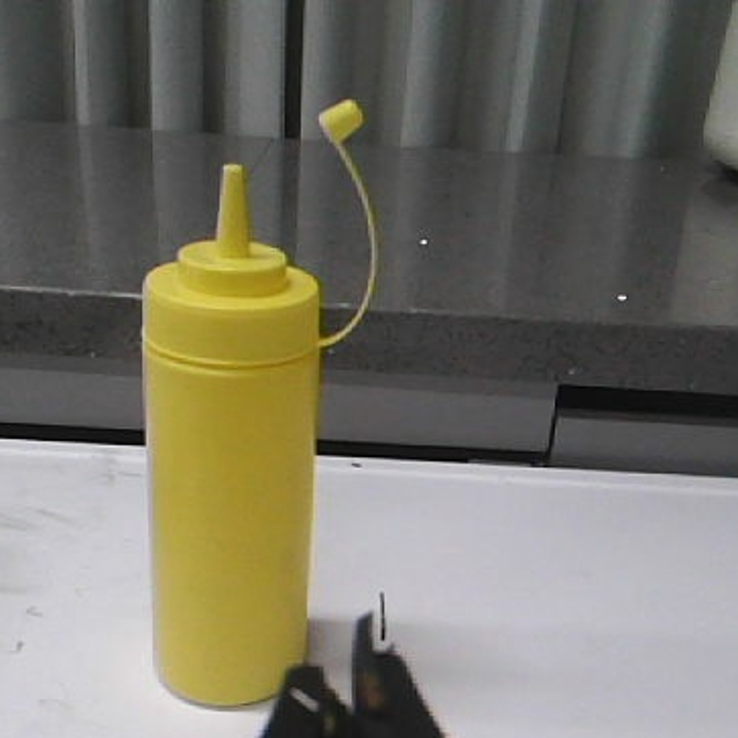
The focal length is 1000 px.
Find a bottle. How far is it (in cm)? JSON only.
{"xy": [234, 344], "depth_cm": 32.5}
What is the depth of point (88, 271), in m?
0.59
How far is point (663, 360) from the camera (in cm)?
56.3
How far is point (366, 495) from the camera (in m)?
0.56
